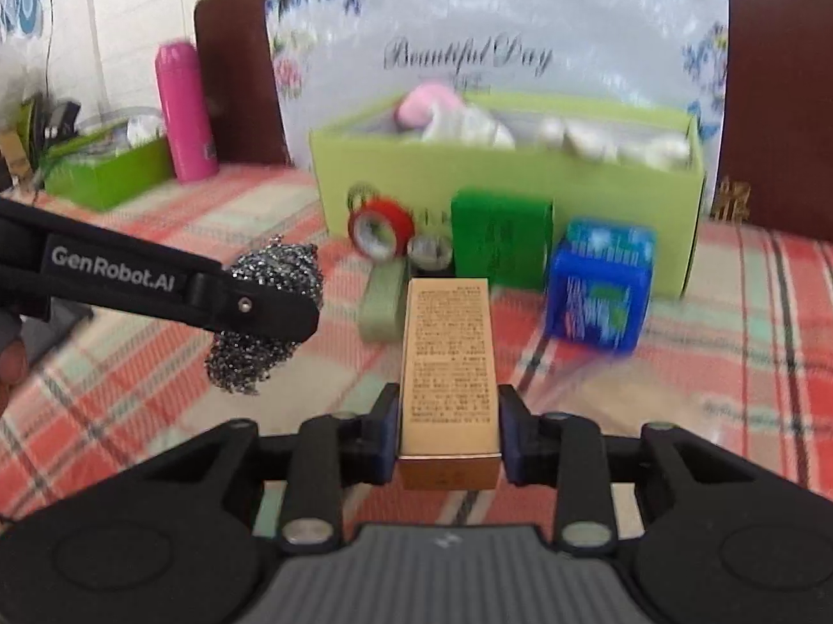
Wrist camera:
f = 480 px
Q: Numbering them 1 and 2 from the left in this photo, which gets number 1, the red tape roll or the pink bottle @ (183, 112)?
A) the pink bottle
B) the red tape roll
A: A
Q: Sorting the image centre and the blue box @ (602, 287) by x ascending, which comes first, the object or the centre?
A) the centre
B) the object
A: A
Q: Gust hitting the green tray @ (105, 165) on its centre-facing side: would it move left or right in the photo?
A) left
B) right
A: A
Q: Viewed in portrait after an anticlockwise quarter-turn, does the pink bottle @ (183, 112) lie toward the bottom or top?
A) bottom
B) top
A: A
